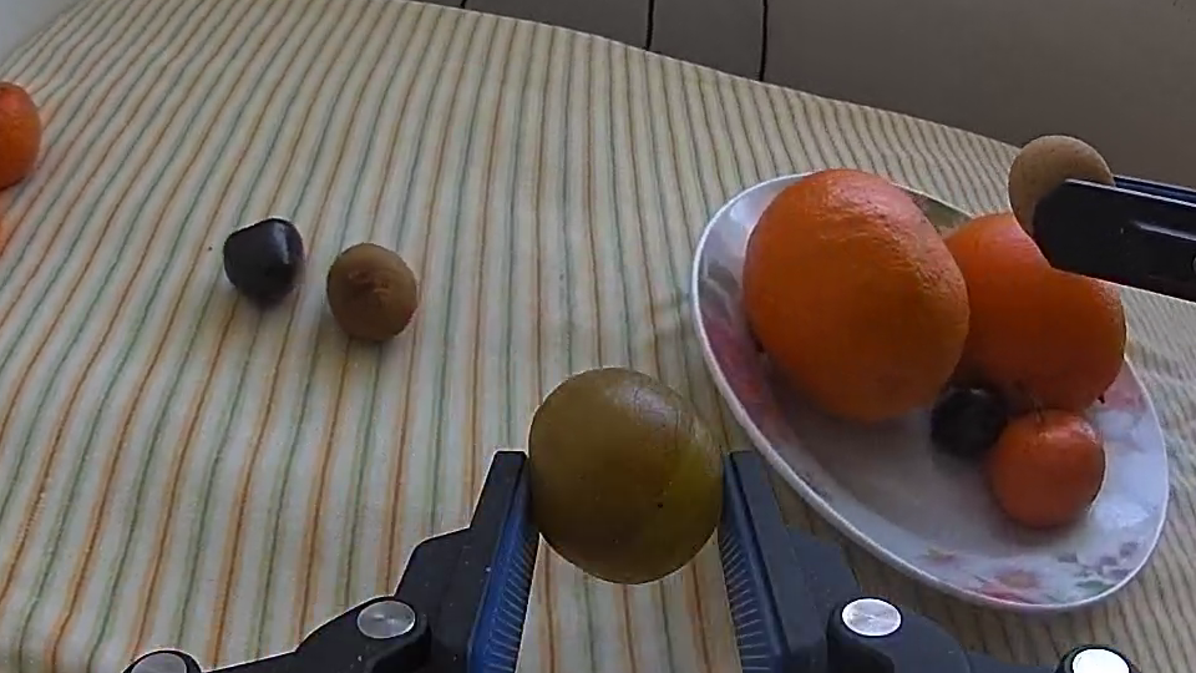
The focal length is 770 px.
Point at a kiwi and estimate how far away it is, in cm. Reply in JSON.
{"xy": [373, 292], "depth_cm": 19.8}
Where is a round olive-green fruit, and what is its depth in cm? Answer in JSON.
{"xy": [624, 476], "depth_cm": 10.6}
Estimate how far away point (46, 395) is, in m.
0.160
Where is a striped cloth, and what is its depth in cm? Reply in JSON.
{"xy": [146, 445], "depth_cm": 16.2}
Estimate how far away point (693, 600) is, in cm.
17.6
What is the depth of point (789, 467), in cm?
17.2
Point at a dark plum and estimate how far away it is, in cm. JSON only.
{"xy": [967, 421], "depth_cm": 22.2}
